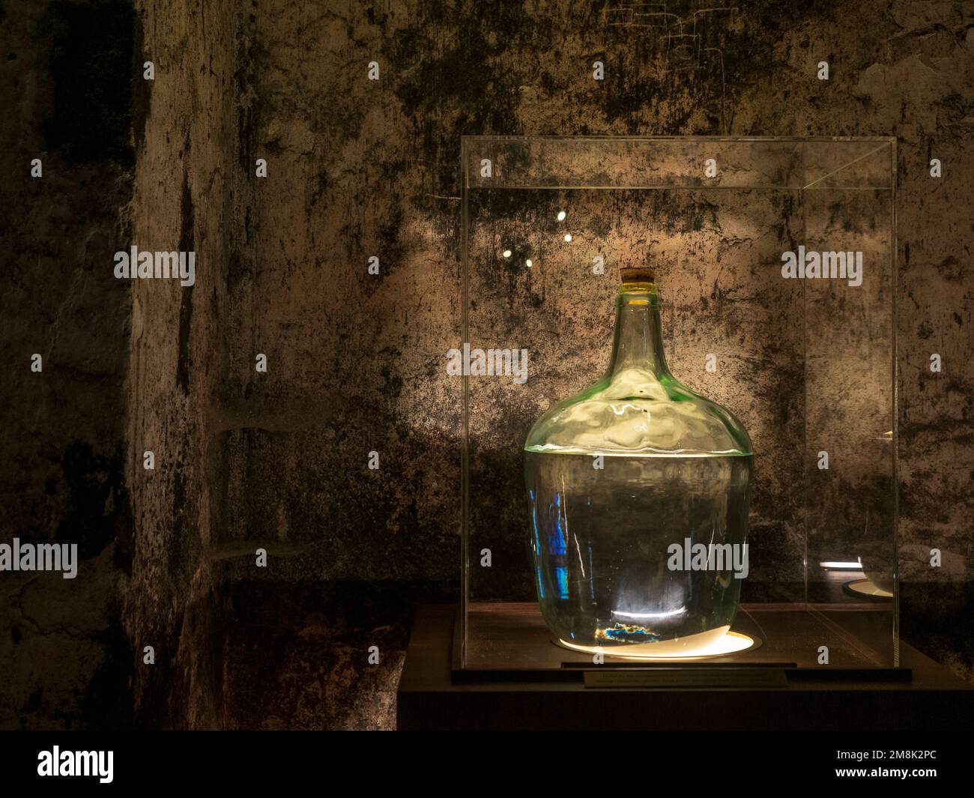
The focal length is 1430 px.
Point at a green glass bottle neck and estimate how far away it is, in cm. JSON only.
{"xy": [638, 330], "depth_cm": 183.3}
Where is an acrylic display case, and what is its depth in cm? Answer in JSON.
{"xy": [711, 347], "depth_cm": 192.6}
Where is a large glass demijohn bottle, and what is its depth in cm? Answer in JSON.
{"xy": [638, 502], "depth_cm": 172.2}
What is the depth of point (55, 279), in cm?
173.5
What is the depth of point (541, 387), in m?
1.815
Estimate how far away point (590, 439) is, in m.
1.749
